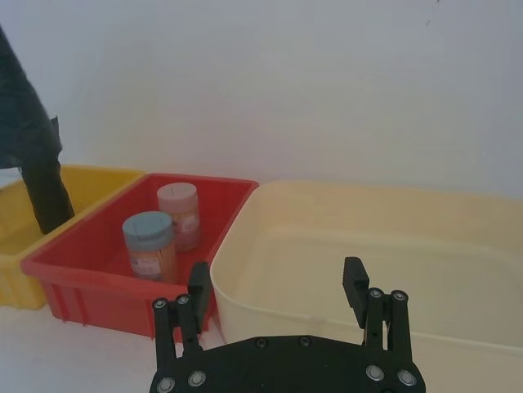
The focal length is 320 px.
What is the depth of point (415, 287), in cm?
36.0
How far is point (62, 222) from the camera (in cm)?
45.5
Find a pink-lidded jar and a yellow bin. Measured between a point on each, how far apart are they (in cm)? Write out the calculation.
Pink-lidded jar: at (176, 196), depth ≈ 38.5 cm
Yellow bin: at (91, 186), depth ≈ 51.4 cm
Difference across the image ≈ 17.3 cm
Depth difference = 51.4 − 38.5 = 12.9 cm
Total distance = √(difference across the image² + depth difference²) = √(17.3² + 12.9²) = 21.6 cm
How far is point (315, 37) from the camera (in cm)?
41.1
